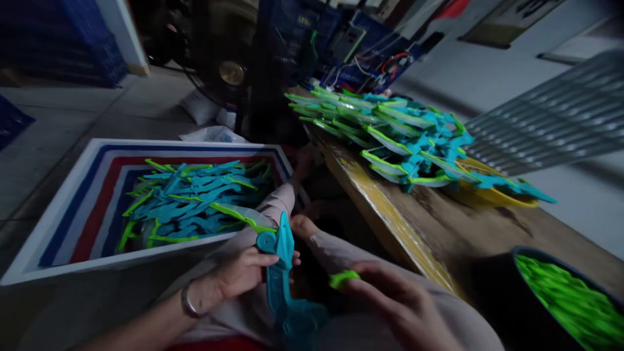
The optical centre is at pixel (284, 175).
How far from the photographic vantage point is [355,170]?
0.531m

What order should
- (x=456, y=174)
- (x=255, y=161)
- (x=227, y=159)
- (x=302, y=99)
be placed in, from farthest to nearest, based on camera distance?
(x=255, y=161) > (x=227, y=159) > (x=302, y=99) > (x=456, y=174)

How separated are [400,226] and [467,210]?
462 mm

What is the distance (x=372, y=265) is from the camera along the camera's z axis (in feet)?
0.660

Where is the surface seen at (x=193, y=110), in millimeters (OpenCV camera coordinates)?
(-860, -818, 1440)

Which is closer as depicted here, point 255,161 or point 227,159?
point 227,159

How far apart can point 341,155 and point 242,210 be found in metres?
0.433

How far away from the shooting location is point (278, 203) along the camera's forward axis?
549 mm

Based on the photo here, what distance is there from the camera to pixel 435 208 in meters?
0.529

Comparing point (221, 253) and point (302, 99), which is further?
point (302, 99)

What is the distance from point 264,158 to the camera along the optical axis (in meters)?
1.066

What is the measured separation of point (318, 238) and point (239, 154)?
0.720m

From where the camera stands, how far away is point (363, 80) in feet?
4.214

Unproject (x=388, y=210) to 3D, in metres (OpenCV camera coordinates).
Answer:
(0.299, 0.136, 0.434)

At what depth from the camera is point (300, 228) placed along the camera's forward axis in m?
0.524

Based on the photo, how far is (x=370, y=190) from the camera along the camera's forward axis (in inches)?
18.54

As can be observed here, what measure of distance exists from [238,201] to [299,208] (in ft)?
1.195

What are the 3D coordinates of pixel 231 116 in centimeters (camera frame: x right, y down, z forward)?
(-43.7, -64.4, 126.9)

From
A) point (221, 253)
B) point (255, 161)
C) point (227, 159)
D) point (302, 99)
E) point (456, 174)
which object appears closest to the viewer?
point (221, 253)

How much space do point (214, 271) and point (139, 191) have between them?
881mm

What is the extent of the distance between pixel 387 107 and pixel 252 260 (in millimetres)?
573

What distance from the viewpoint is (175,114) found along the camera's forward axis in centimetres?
149.7
